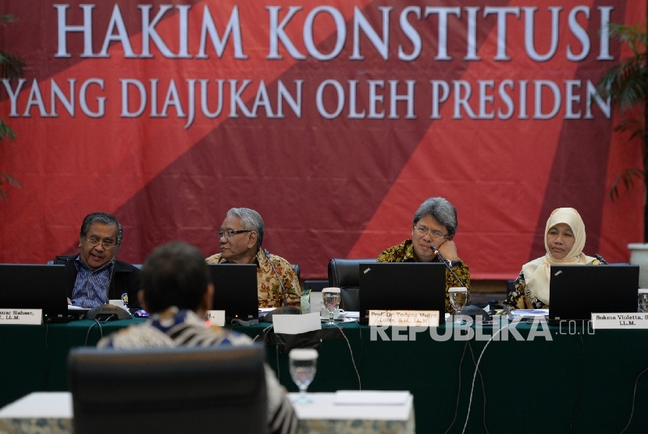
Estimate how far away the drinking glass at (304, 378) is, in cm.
384.6
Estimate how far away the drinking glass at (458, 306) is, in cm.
591.8
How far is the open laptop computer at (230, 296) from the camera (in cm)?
576.6
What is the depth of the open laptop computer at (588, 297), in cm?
568.0
